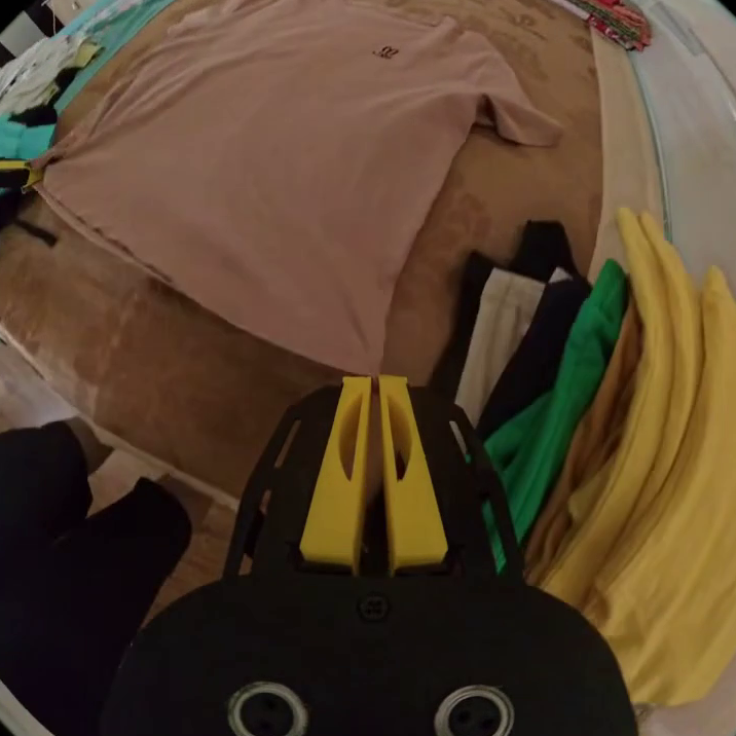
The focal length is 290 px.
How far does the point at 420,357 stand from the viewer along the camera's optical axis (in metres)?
0.29

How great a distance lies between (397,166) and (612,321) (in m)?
0.26

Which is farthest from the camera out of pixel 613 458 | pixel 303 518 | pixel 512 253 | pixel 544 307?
pixel 512 253

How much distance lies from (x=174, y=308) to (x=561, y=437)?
0.37m

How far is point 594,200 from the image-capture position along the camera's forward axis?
309 mm

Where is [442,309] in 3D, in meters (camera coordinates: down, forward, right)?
(-0.060, 0.289, 0.076)

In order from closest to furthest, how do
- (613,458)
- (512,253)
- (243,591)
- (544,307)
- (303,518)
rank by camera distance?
(243,591)
(303,518)
(613,458)
(544,307)
(512,253)

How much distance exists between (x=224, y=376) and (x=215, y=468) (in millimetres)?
94

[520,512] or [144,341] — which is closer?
[520,512]

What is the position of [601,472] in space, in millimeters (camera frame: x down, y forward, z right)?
(68, 150, 158)

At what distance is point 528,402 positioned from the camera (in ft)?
0.73

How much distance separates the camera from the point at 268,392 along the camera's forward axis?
0.27 metres

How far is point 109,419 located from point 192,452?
116 millimetres

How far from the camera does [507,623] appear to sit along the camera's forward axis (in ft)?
0.12

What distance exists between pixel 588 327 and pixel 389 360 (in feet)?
0.59

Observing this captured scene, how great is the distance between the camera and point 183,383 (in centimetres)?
26.1

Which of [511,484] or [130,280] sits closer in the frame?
[511,484]

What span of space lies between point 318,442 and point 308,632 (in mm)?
54

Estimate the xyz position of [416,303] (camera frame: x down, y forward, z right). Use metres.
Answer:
(-0.065, 0.287, 0.049)

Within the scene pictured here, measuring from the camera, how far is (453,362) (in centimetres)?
28.3

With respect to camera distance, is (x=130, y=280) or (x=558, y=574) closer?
(x=558, y=574)

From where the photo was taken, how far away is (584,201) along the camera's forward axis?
308 mm

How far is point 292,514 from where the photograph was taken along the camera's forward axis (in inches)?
2.58
